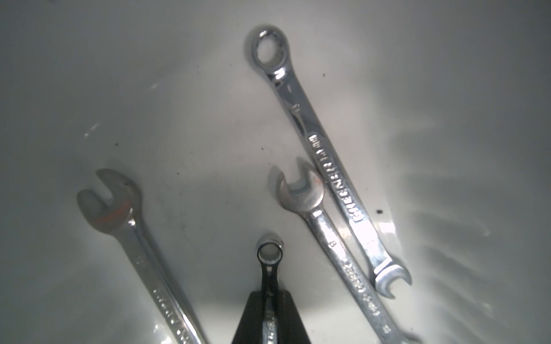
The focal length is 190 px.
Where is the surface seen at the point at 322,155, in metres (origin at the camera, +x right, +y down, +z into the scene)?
(0.022, -0.010, 0.079)

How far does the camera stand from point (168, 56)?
72mm

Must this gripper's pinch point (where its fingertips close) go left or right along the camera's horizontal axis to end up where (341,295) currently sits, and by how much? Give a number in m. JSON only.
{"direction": "right", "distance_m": 0.035}

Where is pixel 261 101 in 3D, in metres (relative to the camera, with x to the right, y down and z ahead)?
(-0.003, -0.030, 0.075)

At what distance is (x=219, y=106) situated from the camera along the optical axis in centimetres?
7.6

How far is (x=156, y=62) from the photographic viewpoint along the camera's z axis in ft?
0.239

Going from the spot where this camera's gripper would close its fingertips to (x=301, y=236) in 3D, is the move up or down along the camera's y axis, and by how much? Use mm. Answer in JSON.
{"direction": "up", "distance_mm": 28}

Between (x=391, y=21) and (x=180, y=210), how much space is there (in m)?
0.106

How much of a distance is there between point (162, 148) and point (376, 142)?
0.087m

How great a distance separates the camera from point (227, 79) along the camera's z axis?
2.89 inches

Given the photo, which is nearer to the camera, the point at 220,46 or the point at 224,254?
the point at 220,46

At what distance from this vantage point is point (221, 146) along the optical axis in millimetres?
79

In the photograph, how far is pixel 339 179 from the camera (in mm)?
82

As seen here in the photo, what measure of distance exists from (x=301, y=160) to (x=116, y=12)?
8.5 centimetres

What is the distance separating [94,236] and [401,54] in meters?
0.146

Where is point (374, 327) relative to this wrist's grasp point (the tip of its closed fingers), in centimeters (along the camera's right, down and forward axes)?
(5.3, 1.8, 0.2)

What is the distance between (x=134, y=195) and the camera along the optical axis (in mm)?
83

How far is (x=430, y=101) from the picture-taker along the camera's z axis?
7.1cm

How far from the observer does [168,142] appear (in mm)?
79

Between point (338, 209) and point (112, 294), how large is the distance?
0.388 ft

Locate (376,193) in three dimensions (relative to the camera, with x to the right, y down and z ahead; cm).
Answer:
(4.6, 0.4, 8.2)

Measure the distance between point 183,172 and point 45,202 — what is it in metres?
0.066

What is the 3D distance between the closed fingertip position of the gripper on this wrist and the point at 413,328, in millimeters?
75
